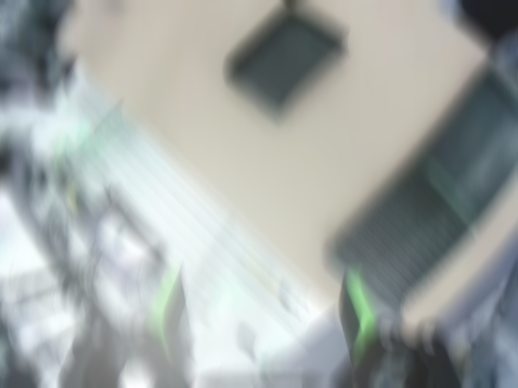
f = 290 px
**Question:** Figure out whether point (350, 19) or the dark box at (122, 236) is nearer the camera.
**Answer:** Point (350, 19) is closer.

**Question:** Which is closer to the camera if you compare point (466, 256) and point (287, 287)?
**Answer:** I'd say point (466, 256).

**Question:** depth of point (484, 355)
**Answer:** Close to 1.187 m.

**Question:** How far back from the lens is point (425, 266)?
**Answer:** About 0.434 m.

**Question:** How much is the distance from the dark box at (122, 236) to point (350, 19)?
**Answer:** Around 0.712 m.

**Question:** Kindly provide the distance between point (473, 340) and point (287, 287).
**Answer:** Estimated: 1.452 m.

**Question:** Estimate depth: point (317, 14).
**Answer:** About 0.461 m.

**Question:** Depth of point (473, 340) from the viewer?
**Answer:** It's 1.212 m away.

